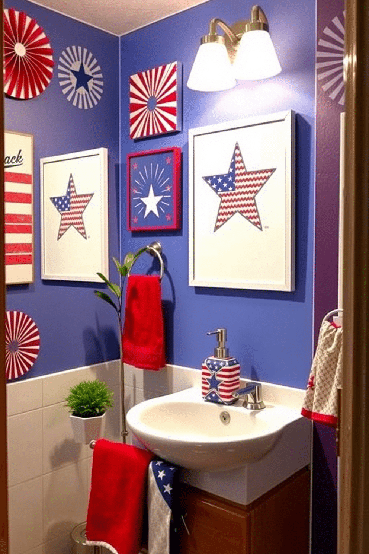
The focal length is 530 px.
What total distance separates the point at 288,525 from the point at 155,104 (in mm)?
1648

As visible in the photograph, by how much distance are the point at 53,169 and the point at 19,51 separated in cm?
45

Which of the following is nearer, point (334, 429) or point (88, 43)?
point (334, 429)

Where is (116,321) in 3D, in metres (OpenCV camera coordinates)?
(-0.30, 0.20, 2.38)

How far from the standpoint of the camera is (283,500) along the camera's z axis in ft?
5.43

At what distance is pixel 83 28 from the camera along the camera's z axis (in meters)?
2.19

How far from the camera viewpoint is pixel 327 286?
1715mm

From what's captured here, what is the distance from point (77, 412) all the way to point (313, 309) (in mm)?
989

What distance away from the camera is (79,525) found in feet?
7.15

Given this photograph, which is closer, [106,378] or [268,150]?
[268,150]

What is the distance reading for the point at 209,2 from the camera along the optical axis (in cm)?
199

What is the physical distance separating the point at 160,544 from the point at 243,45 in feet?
5.27

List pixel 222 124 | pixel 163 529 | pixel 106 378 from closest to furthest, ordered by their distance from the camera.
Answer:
pixel 163 529 → pixel 222 124 → pixel 106 378

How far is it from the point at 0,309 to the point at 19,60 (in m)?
1.67

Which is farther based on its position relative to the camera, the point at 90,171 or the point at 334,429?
the point at 90,171

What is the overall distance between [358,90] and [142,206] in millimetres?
1723

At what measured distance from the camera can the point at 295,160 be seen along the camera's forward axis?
1.78 meters

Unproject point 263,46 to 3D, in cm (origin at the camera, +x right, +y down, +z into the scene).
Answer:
(26, -75, 171)

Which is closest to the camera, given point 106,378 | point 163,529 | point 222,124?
point 163,529

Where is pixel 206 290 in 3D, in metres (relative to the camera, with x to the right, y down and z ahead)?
(0.08, 0.05, 2.05)

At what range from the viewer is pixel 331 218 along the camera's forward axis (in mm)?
1695

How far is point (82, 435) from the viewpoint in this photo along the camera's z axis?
203cm

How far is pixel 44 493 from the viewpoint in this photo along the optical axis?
208 cm
